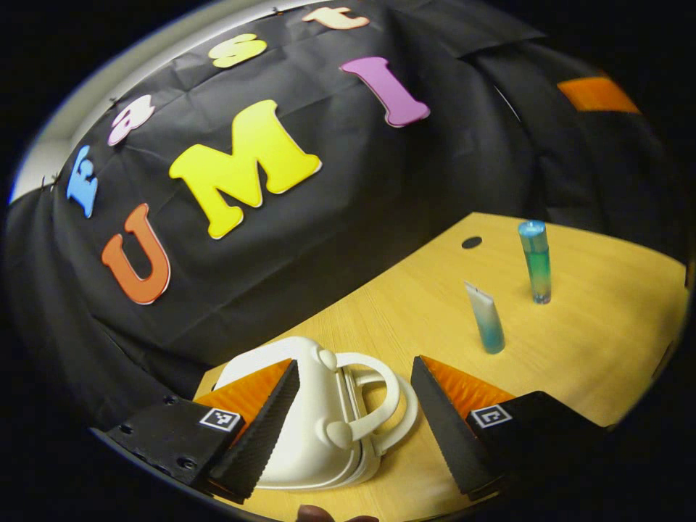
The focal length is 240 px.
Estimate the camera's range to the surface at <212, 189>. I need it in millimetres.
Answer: 455 millimetres
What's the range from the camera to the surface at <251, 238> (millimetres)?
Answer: 505 millimetres
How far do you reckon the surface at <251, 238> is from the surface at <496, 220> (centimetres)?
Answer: 64.3 centimetres
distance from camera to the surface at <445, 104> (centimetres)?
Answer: 54.8 centimetres
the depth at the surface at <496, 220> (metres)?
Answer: 0.538 metres
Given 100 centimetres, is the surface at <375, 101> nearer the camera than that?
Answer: yes
